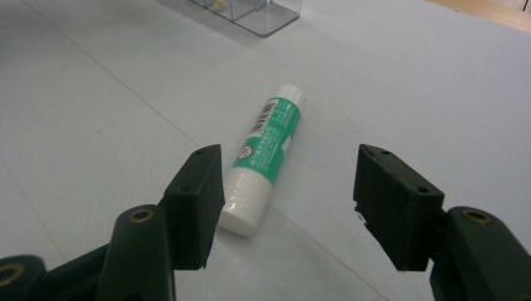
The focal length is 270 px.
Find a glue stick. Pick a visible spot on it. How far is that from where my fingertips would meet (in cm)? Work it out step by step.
Where the fingertips would meet: at (286, 166), depth ≈ 11.2 cm
Glue stick: at (251, 176), depth ≈ 13.8 cm
Forward = object depth - fingertip depth = 13.8 - 11.2 = 2.6 cm
Right of the fingertips ≈ -1.6 cm
Down from the fingertips ≈ 0.7 cm
Straight-line distance = sqrt(forward^2 + right^2 + down^2) = sqrt(2.6^2 + (-1.6)^2 + 0.7^2) = 3.1 cm
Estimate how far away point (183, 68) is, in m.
0.228
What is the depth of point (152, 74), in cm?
22.4
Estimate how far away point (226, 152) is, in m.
0.177
